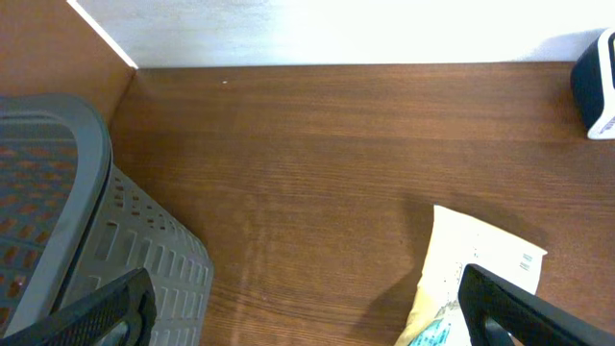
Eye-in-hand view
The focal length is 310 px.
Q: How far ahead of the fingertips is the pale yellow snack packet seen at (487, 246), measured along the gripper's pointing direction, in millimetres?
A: 204 millimetres.
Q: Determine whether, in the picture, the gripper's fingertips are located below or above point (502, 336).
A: Above.
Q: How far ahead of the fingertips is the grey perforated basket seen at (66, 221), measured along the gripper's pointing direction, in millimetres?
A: 72 millimetres.
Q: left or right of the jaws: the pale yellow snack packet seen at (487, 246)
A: Right.
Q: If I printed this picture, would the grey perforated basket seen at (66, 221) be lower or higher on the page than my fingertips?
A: Higher.
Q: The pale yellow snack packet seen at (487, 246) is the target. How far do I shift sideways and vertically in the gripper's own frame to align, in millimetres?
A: Right: 199 millimetres, then down: 152 millimetres.
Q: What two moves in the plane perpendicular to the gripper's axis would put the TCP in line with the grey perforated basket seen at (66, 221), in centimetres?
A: Left: 13.4 centimetres, then down: 2.7 centimetres.
